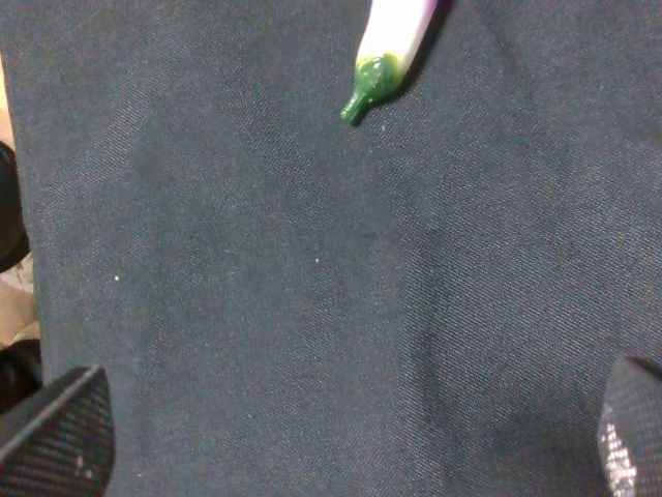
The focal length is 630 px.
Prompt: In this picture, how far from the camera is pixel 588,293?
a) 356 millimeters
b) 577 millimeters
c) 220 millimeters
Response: a

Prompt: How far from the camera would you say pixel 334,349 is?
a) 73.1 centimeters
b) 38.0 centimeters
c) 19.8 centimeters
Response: b

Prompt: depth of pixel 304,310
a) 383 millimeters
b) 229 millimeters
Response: a

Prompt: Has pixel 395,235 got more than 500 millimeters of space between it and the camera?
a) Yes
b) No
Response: b

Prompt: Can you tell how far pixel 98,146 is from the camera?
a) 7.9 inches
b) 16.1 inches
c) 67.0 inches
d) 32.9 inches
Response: b

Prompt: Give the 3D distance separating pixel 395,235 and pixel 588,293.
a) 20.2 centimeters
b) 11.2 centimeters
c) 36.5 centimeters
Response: b

